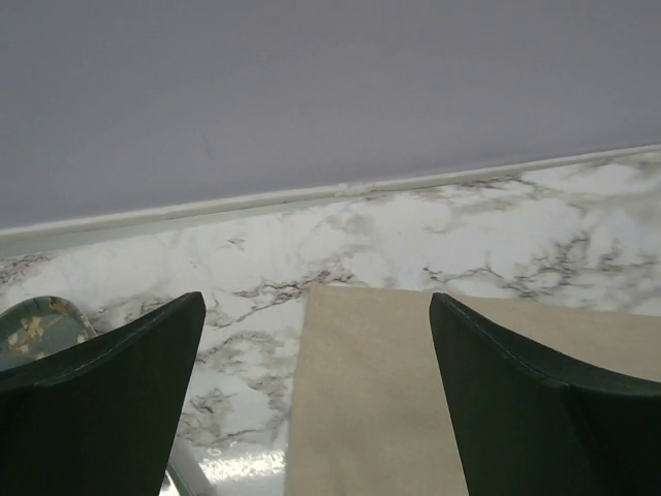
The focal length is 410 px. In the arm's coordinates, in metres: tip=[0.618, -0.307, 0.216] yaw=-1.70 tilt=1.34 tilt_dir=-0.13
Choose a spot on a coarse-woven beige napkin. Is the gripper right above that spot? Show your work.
Coarse-woven beige napkin: pixel (370, 429)
Going straight down, the gripper lands at: (327, 383)
Gap right in the image ~ 0.032 m
Gap up in the image ~ -0.032 m
Image right, in the arm's axes = (cos(yaw), sin(yaw)) = (cos(-1.70), sin(-1.70)) = (-0.129, -0.992)
Image up, in the arm's axes = (-sin(yaw), cos(yaw)) = (0.992, -0.129)
Move = gap right * image right + gap up * image up = 0.032 * (-0.129, -0.992) + (-0.032) * (0.992, -0.129) = (-0.036, -0.028) m
New position = tip + move = (0.618, -0.307) + (-0.036, -0.028) = (0.582, -0.335) m
Distance to move = sqrt((-0.036)**2 + (-0.028)**2) = 0.046 m
Lined up (within 0.02 m)? 0.046 >= 0.02, so no
